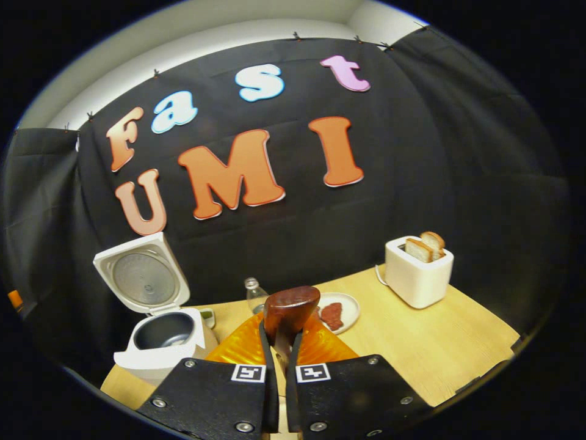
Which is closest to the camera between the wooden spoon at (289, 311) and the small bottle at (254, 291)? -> The wooden spoon is closest.
